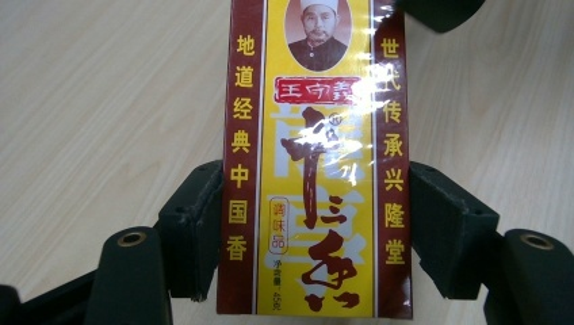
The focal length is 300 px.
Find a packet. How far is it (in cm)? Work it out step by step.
Position in the image: (316, 256)
Endpoints: (224, 159), (408, 159)
Span in the image = 408 - 224 = 184 px
Real span ≈ 5.1 cm
Depth = focal length * real span / span in the image = 300 * 5.1 / 184 = 8.3 cm
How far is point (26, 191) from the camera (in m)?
0.200
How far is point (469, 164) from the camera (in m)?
0.154
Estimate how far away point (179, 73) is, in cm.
22.4
